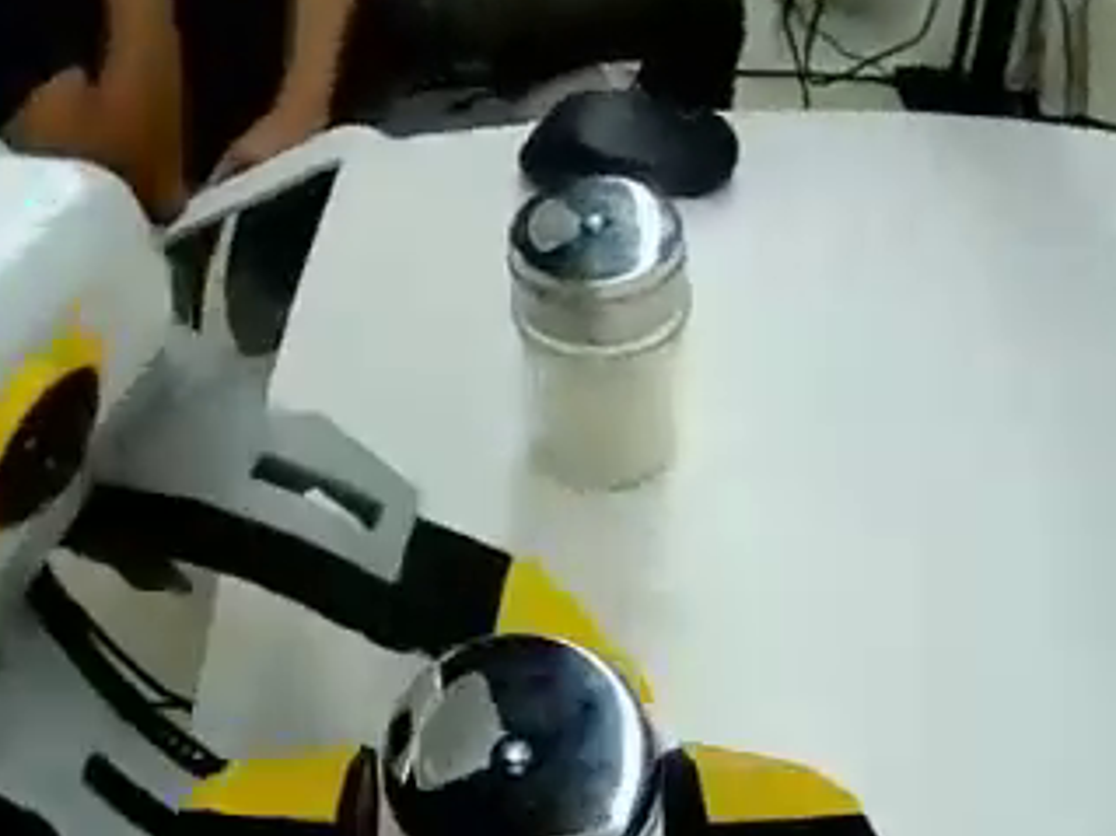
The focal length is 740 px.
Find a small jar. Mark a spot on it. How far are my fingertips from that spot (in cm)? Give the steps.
Where the fingertips would meet: pixel (579, 722), depth ≈ 12.8 cm
Small jar: pixel (603, 292), depth ≈ 16.6 cm
Ahead = object depth − fingertip depth = 16.6 − 12.8 = 3.8 cm
Right of the fingertips ≈ 0.8 cm
Down from the fingertips ≈ -8.5 cm
Total distance = √(ahead² + right² + down²) = √(3.8² + 0.8² + (-8.5)²) = 9.3 cm
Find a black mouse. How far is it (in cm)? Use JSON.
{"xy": [624, 134], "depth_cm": 31.3}
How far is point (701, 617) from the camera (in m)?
0.202
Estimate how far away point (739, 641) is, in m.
0.196
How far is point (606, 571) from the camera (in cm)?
21.5
